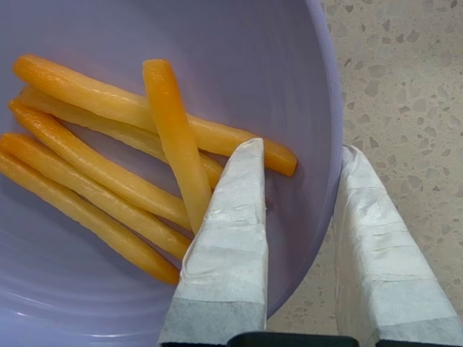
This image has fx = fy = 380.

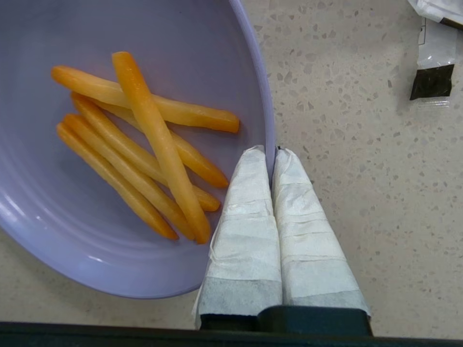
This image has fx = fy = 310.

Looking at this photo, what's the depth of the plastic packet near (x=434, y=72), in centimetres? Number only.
15.2

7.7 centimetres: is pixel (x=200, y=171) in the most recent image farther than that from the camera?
Yes

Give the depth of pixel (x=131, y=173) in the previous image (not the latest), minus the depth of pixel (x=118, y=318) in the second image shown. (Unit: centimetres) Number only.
-10.6

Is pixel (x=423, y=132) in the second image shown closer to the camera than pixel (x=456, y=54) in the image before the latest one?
No

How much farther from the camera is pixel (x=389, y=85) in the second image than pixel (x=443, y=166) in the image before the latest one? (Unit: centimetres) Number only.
3.0

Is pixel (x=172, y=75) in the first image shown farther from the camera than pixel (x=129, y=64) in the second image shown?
No

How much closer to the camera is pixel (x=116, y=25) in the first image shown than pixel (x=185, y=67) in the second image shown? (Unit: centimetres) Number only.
3.7

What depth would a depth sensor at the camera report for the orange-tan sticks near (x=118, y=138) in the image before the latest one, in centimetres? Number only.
14.2

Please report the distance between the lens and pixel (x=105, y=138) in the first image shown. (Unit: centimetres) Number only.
14.9

